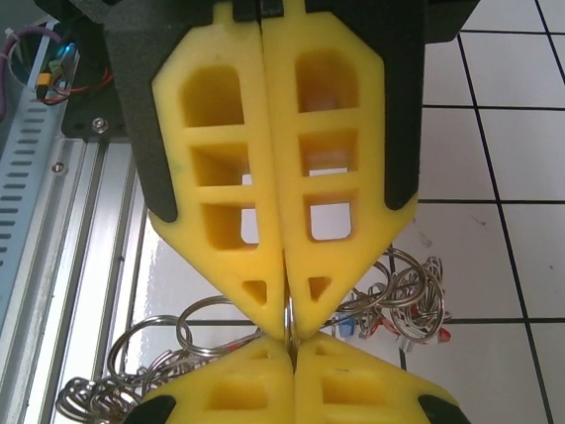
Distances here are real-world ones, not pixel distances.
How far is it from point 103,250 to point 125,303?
0.156ft

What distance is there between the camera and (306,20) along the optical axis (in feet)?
0.202

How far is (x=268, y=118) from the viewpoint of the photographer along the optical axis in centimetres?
6.7

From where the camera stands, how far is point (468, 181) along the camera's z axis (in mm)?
340

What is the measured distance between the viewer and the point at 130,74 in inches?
2.66

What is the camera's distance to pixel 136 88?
0.068m

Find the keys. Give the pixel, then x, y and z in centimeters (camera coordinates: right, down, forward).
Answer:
(351, 323), at (5.1, 8.2, 28.8)

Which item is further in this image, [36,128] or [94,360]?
[36,128]

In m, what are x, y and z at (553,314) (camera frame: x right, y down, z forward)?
(0.210, 0.079, 0.298)

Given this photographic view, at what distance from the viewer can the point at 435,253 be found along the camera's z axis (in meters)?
0.314

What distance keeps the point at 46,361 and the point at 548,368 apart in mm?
363

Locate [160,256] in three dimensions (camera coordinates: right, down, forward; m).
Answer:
(-0.095, 0.034, 0.307)

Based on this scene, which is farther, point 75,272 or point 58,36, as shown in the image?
point 58,36

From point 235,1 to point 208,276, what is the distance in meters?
0.050

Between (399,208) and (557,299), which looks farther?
(557,299)

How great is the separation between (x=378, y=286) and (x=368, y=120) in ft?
0.814

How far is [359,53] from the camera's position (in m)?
0.063

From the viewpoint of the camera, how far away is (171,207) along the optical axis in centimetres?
7.5
